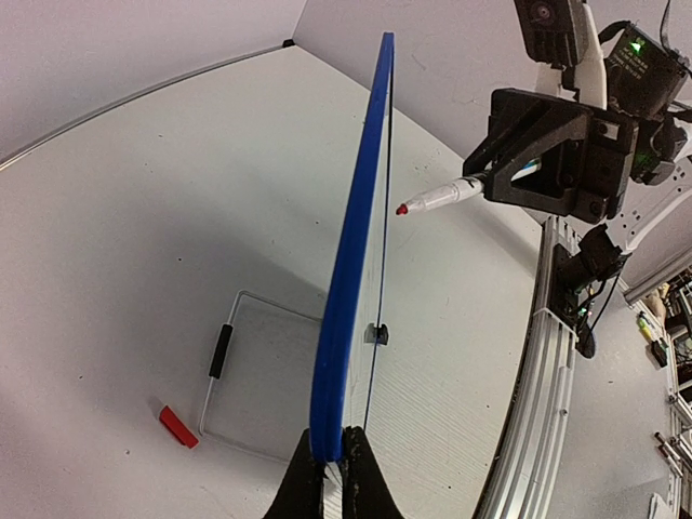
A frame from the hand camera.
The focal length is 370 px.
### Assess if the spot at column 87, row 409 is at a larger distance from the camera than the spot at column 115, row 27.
no

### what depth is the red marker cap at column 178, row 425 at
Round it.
roughly 0.28 m

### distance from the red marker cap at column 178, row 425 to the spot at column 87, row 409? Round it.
roughly 0.09 m

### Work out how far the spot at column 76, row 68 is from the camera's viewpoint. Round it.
roughly 0.38 m

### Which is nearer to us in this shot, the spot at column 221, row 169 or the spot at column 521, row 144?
the spot at column 521, row 144

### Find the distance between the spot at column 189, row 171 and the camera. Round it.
roughly 0.45 m

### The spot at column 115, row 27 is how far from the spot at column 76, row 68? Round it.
roughly 0.08 m

